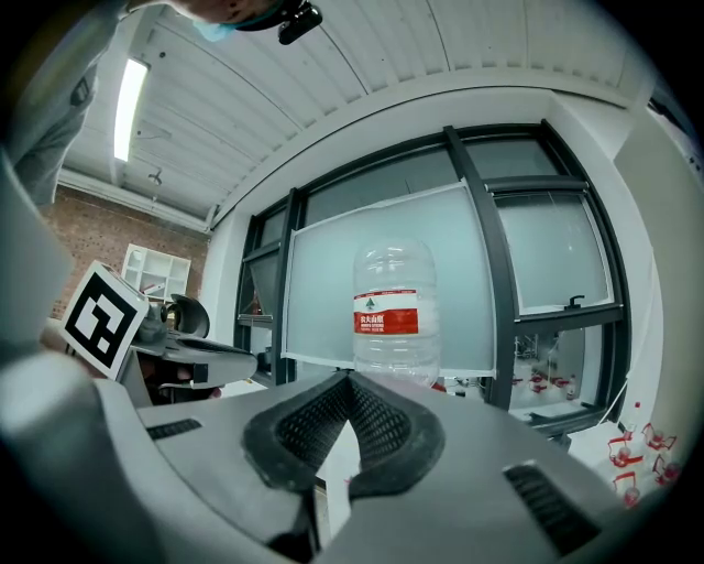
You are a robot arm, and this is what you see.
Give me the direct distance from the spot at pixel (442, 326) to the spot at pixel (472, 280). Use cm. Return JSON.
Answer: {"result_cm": 31.0}
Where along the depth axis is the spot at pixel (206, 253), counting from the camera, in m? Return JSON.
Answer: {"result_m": 2.244}
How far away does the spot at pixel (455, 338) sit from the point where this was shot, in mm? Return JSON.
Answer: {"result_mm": 802}
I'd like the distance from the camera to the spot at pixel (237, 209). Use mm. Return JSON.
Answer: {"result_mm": 1886}
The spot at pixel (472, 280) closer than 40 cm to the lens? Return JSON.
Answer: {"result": false}
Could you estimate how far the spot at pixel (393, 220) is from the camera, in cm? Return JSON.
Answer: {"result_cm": 110.9}
